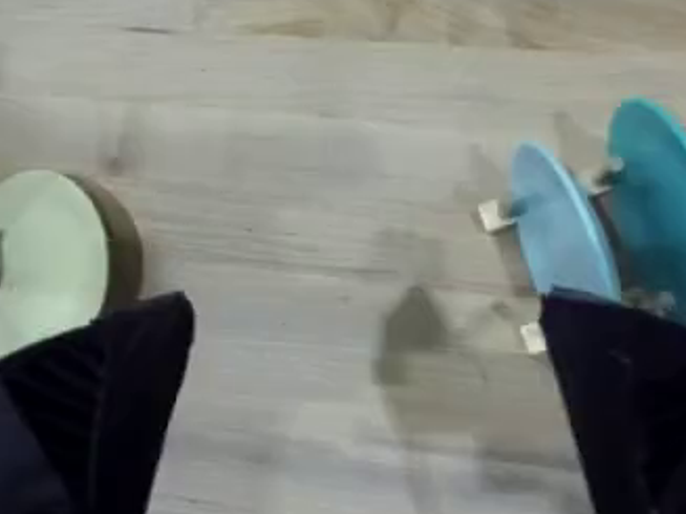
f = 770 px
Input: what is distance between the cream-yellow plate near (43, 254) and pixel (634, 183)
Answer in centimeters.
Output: 34.0 cm
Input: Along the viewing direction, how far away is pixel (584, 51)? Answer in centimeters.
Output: 41.4 cm
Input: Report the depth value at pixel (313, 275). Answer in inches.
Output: 17.3 in
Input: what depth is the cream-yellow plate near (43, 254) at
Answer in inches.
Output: 18.5 in
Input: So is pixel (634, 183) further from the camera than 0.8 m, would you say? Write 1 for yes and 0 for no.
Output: 0
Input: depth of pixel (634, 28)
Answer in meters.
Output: 0.410 m
